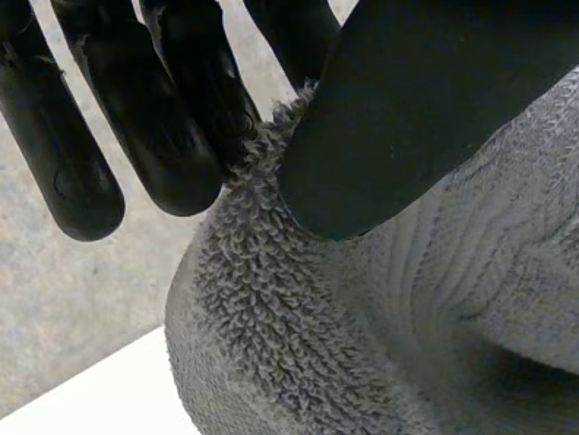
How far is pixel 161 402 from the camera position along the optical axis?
0.52 metres

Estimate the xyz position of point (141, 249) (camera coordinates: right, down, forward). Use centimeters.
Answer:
(-18.1, 3.9, 68.7)

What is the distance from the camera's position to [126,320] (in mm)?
685

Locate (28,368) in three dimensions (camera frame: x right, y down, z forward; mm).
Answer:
(-301, 174, 640)

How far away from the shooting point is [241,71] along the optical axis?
0.73 metres

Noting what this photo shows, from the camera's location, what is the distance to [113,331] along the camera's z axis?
26.75 inches

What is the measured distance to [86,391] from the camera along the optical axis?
608 mm

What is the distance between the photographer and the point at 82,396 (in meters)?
0.60

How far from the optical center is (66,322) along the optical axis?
65.5cm

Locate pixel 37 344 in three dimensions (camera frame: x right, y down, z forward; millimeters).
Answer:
(-291, 147, 642)

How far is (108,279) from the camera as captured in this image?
2.207ft

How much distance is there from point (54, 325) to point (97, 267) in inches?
3.26

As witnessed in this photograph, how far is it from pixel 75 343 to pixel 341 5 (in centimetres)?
55.5

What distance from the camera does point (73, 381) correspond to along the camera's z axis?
64.9 cm
